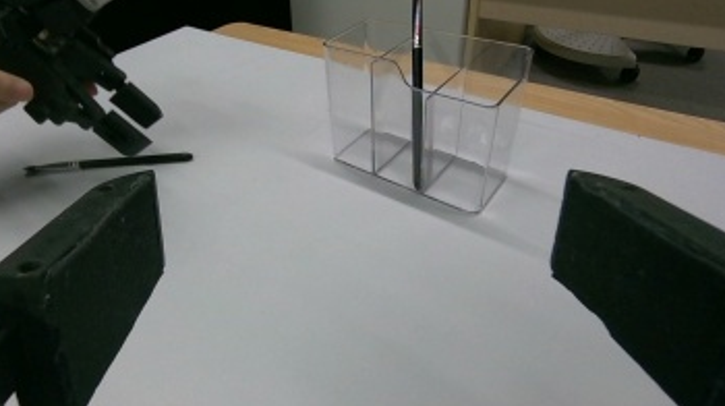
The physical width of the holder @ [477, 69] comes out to 13.0 centimeters.
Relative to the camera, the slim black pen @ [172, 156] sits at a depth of 39.4 centimeters.
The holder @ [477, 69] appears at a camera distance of 31.1 centimeters.
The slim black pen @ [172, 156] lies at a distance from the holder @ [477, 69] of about 25.8 centimeters.
